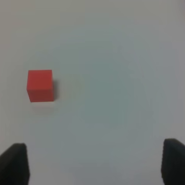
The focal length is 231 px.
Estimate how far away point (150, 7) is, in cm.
57.0
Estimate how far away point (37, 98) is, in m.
0.397
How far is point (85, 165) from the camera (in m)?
0.341
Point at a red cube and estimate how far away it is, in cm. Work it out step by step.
Position in the image: (41, 85)
Opposite edges: (39, 70), (40, 101)
Size in the image = √((40 − 39)² + (101 − 70)²) = 31 px
Real size ≈ 5.5 cm
Depth = focal length × real size / size in the image = 231 × 5.5 / 31 = 41.0 cm
